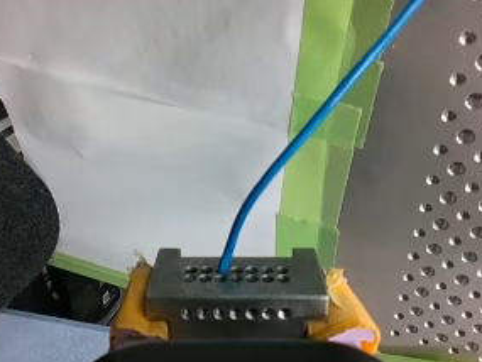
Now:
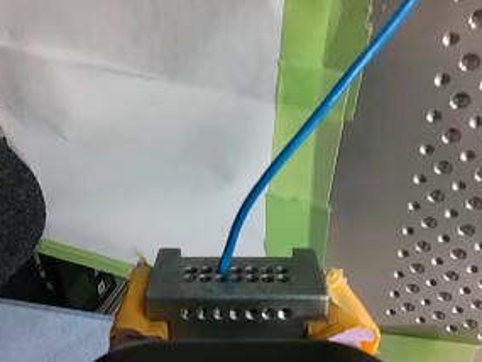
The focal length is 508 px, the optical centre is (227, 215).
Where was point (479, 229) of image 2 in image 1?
[481, 256]
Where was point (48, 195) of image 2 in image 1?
[62, 211]
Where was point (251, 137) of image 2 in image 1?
[263, 163]
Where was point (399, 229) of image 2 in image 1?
[405, 254]
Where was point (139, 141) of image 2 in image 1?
[154, 162]
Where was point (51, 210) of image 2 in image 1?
[65, 225]
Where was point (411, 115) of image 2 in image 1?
[418, 149]
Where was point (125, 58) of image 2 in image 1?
[145, 84]
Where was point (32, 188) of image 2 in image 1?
[48, 203]
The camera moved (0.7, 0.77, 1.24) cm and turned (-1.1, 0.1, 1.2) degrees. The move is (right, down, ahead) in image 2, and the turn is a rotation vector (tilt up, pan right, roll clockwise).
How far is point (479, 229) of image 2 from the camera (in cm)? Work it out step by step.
Same point in image 1: (481, 256)
Lens distortion: small
Corrected for the turn = (481, 256) rotated by (1.1, -0.1, -1.2) degrees = (480, 241)
Shift in y = 241 - 229 = 12 px
Pixels from centre = 241 - 215 = 26 px
Depth = (focal length * move down - pixels from centre * move ahead) / shift = (508 * 0.77 - 26 * 1.24) / 12 = (391.16 - 32.24) / 12 = 358.92 / 12 = 29.9 cm
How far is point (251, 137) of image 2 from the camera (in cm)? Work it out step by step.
Same point in image 1: (263, 163)
Lens distortion: small
Corrected for the turn = (263, 163) rotated by (1.1, -0.1, -1.2) degrees = (261, 152)
Shift in y = 152 - 137 = 15 px
Pixels from centre = 152 - 215 = -63 px
Depth = (focal length * move down - pixels from centre * move ahead) / shift = (508 * 0.77 - (-63) * 1.24) / 15 = (391.16 - (-78.12)) / 15 = 469.28 / 15 = 31.3 cm
